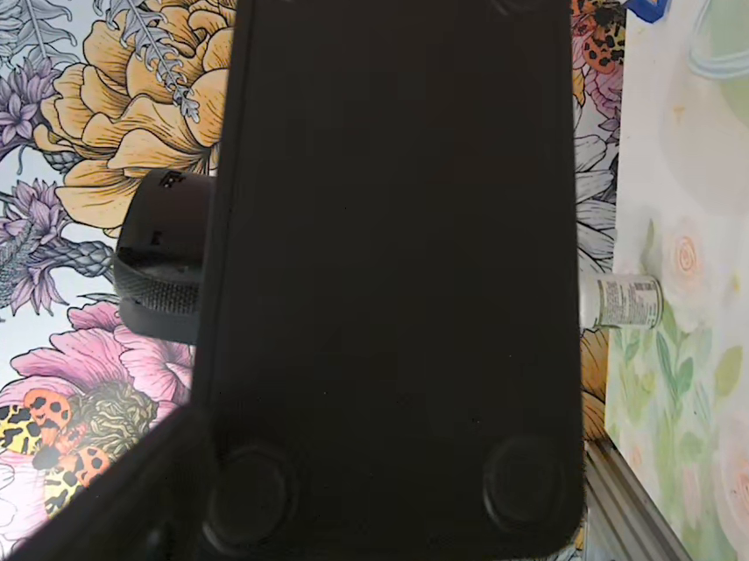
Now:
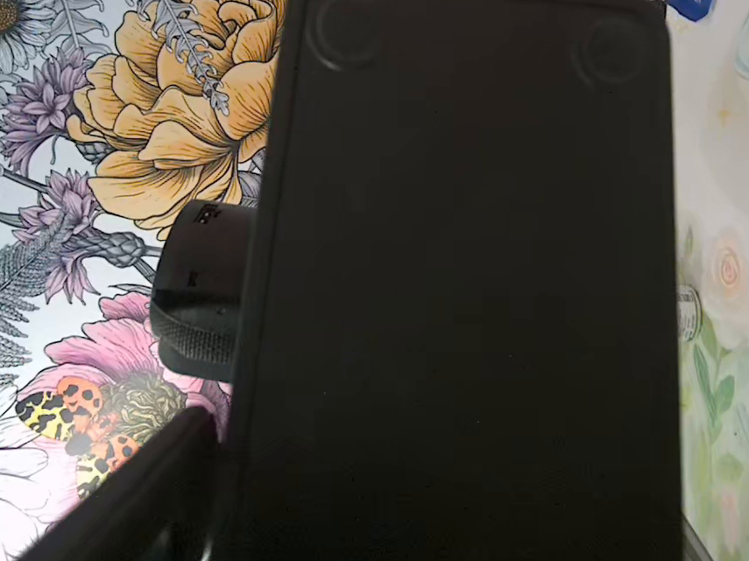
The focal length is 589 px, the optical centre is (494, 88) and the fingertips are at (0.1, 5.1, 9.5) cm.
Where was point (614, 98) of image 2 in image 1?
[523, 26]
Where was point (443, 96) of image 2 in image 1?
[384, 27]
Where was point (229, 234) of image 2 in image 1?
[192, 198]
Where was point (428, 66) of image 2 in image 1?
[372, 4]
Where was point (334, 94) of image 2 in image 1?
[286, 31]
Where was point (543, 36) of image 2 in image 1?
out of view
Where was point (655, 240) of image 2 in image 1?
[557, 162]
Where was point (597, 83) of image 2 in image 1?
[509, 12]
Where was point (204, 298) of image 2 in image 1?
[167, 258]
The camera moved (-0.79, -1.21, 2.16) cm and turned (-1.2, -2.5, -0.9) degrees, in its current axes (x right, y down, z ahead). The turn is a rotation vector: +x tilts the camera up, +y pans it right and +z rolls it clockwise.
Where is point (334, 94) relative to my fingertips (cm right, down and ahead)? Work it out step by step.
Match in image 1: (286, 31)
Lens distortion: small
With the camera's turn undone = (286, 31) rotated by (1.2, 2.5, 0.9) degrees = (315, 16)
Shift in y = 16 − 94 = -78 px
Pixels from centre = 16 − 88 = -72 px
Depth = (focal length × move down − pixels from centre × move ahead) / shift = (589 × (-1.21) − (-72) × 2.16) / (-78) = (-712.69 − (-155.52)) / (-78) = -557.17 / (-78) = 7.1 cm
Right of the camera = (x − centre x) × depth / focal length = (334 − 494) × 7.1 / 589 = -1.9 cm
Down from the camera = (y − centre y) × depth / focal length = (94 − 88) × 7.1 / 589 = 0.1 cm
Offset = (right, down, depth) − fingertips = (-1.9, 0.1, 7.1) − (0.1, 5.1, 9.5) = (-2.0, -5.0, -2.4) cm
Is that point where the fingertips would close? no
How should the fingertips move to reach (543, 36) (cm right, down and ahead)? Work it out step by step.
Match in image 1: out of view, so can't triangulate
Estimated depth ≈ 8.2 cm
Right of the camera = (x − centre x) × depth / focal length = (543 − 494) × 8.2 / 589 = 0.7 cm
Down from the camera = (y − centre y) × depth / focal length = (36 − 88) × 8.2 / 589 = -0.7 cm
Offset = (right, down, depth) − fingertips = (0.7, -0.7, 8.2) − (0.1, 5.1, 9.5) = (0.6, -5.8, -1.3) cm
Is that point where the fingertips would close? no
